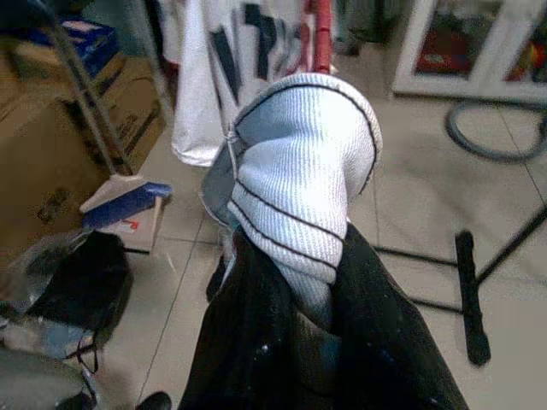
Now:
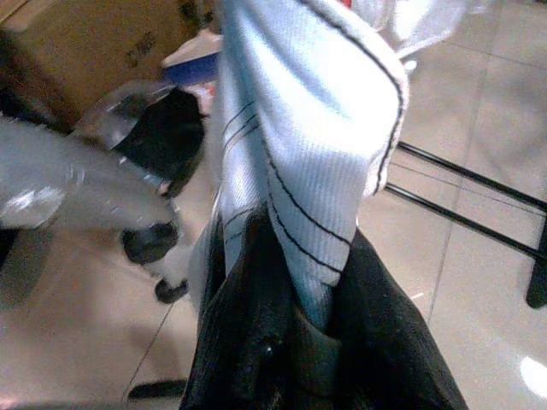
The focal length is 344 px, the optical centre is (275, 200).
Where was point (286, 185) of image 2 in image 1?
moved
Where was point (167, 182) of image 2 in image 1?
[90, 334]
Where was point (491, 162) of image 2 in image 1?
[400, 235]
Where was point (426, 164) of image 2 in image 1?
hidden
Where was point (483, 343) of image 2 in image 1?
out of view
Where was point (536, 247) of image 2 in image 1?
[460, 305]
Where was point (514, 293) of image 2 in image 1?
[457, 358]
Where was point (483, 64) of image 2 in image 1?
hidden
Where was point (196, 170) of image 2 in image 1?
[124, 310]
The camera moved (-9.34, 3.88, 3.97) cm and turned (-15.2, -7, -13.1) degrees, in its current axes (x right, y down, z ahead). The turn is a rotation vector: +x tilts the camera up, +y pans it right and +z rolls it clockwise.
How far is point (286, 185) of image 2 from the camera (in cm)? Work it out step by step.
In image 1: it moved, so can't triangulate
Depth ~ 6.3 cm
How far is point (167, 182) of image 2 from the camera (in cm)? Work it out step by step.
In image 1: (90, 334)
Lens distortion: small
With the camera's turn undone = (90, 334) rotated by (15.2, 7, 13.1) degrees = (135, 197)
Shift in x = 135 - 167 = -32 px
Pixels from centre = 135 - 275 = -140 px
Depth = (focal length * move right - pixels from centre * move ahead) / shift = (344 * (-9.34) - (-140) * 3.97) / (-32) = (-3212.96 - (-555.8)) / (-32) = -2657.16 / (-32) = 83.0 cm
